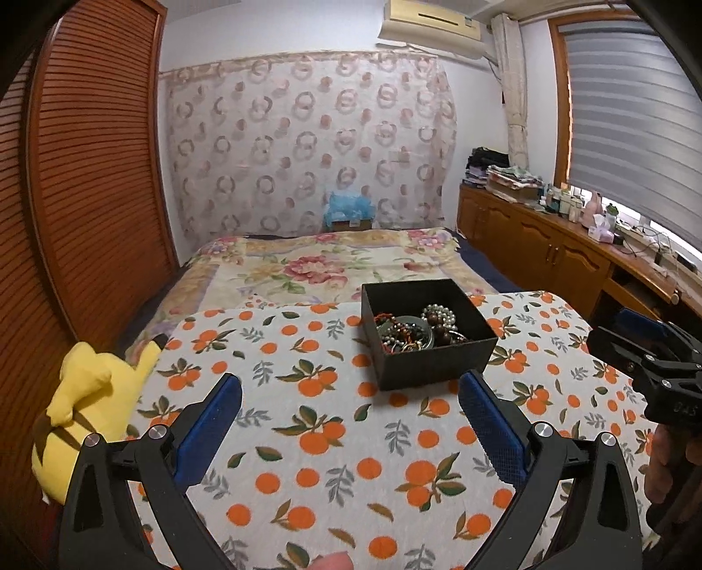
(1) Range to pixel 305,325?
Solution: Pixel 305,325 sits about 14.3in away.
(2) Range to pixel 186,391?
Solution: Pixel 186,391 sits about 10.1in away.
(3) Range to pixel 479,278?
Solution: Pixel 479,278 sits about 43.2in away.
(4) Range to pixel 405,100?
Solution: Pixel 405,100 sits about 65.5in away.
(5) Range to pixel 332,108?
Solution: Pixel 332,108 sits about 65.4in away.
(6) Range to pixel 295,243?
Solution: Pixel 295,243 sits about 54.7in away.
